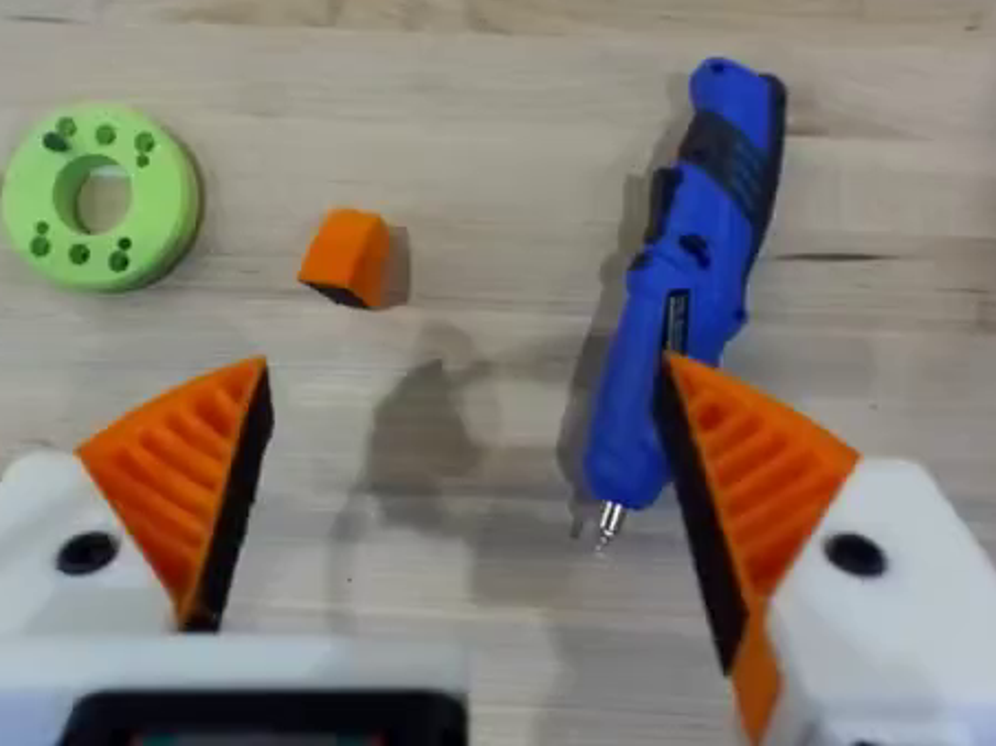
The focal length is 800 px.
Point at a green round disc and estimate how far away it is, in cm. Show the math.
Position in the image: (93, 137)
Endpoints: (3, 196), (198, 196)
Apparent size = 198 − 3 = 195 px
Actual size ≈ 9.1 cm
Distance = focal length × actual size / apparent size = 800 × 9.1 / 195 = 37.3 cm
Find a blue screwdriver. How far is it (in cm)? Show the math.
Position in the image: (713, 192)
Endpoints: (627, 293), (741, 324)
Apparent size = √((741 − 627)² + (324 − 293)²) = 118 px
Actual size ≈ 5.2 cm
Distance = focal length × actual size / apparent size = 800 × 5.2 / 118 = 35.3 cm
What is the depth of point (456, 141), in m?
0.392
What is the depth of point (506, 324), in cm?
38.6
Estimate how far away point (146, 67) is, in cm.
40.0
